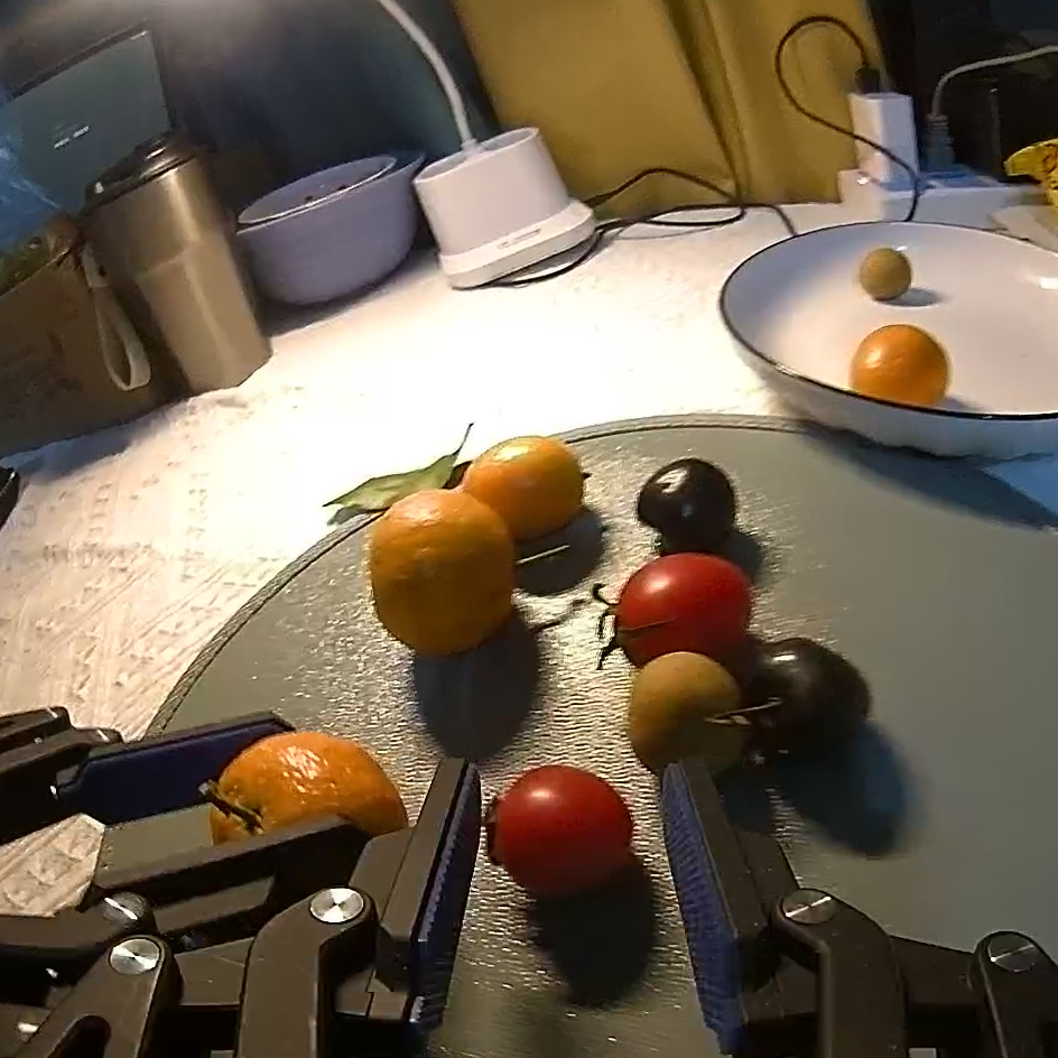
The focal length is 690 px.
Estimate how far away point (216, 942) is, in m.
0.092
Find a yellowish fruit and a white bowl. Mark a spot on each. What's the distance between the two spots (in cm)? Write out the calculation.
Yellowish fruit: at (439, 553), depth: about 16.5 cm
White bowl: at (1049, 355), depth: about 21.7 cm
Offset in the image plane: about 24.1 cm
Depth offset = 21.7 - 16.5 = 5.2 cm
Total distance = sqrt(offset in the image plane^2 + depth offset^2) = sqrt(24.1^2 + 5.2^2) = 24.7 cm
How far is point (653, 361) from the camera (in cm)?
28.4
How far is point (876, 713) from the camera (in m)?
0.148
